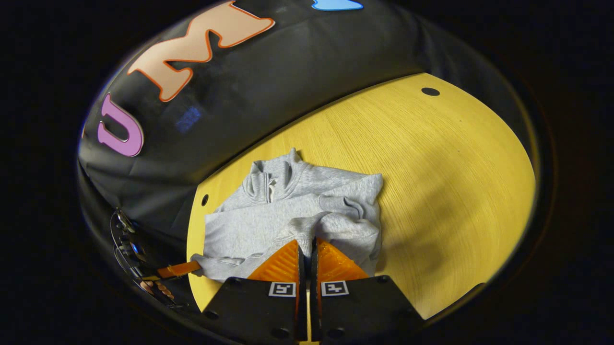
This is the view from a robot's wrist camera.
For this image, determine the depth of point (226, 169). Measure in cm. 54.6
For this image, determine the depth of point (226, 241). Measure in cm. 32.5
For this image, determine the depth of point (365, 104). Measure in cm. 37.5
For this image, determine the depth of point (335, 134). Measure in cm. 36.9
For this image, determine the depth of point (186, 142). Measure in cm. 35.9
